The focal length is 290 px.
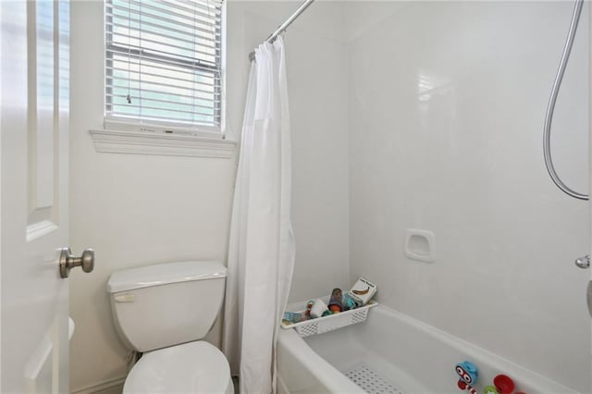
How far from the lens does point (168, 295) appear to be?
1281 mm

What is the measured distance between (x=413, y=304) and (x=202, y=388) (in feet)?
3.68

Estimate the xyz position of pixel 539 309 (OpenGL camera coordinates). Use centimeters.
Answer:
(94, -43, -111)

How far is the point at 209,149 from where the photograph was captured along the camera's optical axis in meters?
1.57

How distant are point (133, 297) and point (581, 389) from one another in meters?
1.72

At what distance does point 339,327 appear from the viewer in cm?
165

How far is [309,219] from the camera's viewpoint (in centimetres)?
190

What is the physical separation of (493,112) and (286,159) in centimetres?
94

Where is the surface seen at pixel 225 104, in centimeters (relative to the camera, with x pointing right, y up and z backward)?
(-40, 53, -164)

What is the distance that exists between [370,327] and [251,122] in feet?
4.53

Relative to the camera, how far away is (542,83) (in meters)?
1.09

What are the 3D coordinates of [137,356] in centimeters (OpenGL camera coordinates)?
(-78, -79, -142)

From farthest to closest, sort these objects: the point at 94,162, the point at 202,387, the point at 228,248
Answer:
the point at 228,248
the point at 94,162
the point at 202,387

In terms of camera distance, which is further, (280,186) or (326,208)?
(326,208)

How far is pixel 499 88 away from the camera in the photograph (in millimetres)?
1211

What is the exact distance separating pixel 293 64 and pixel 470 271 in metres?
1.54

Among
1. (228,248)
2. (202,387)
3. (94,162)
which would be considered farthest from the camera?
(228,248)

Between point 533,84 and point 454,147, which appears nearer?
point 533,84

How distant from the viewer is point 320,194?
6.35 ft

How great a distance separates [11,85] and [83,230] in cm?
122

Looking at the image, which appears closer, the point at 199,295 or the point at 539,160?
the point at 539,160

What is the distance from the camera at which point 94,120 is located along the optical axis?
134 centimetres

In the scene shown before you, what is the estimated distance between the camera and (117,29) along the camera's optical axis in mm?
1422
